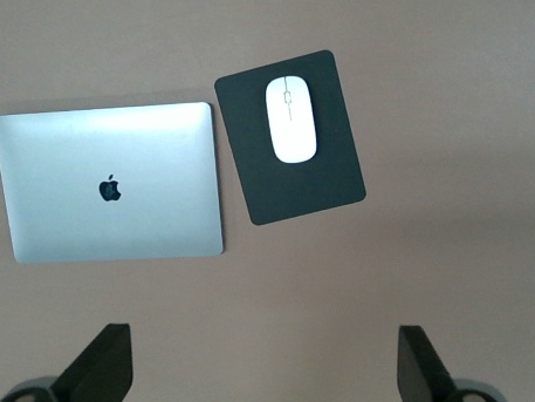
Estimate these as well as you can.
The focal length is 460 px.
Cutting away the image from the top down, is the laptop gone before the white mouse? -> No
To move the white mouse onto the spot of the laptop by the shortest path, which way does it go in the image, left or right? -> Left
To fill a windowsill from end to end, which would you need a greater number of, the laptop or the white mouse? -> The white mouse
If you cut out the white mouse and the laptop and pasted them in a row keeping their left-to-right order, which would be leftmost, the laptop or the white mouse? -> The laptop
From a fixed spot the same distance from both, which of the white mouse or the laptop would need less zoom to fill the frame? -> The laptop
